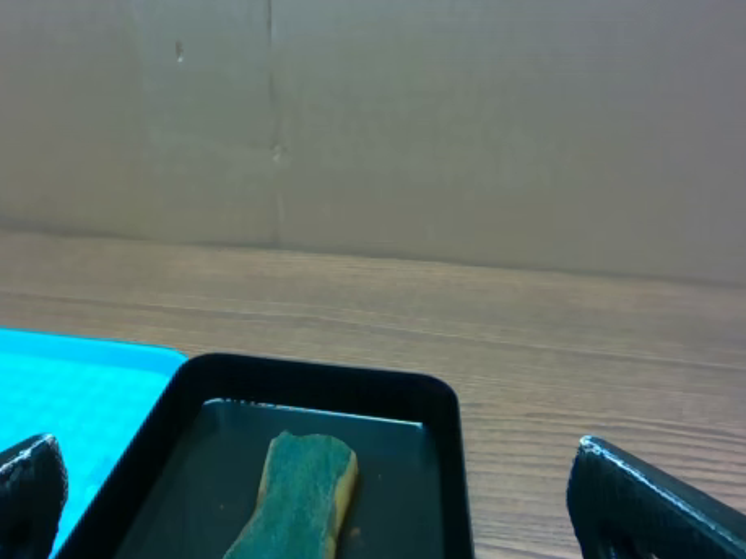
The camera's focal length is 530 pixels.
the black tray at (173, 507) position wrt fingertips: 0.080 meters left, 0.173 meters down and 0.141 meters forward
jaw alignment to the sponge: 0.003 meters left and 0.149 meters down
the sponge approach depth from the fingertips: 0.143 meters
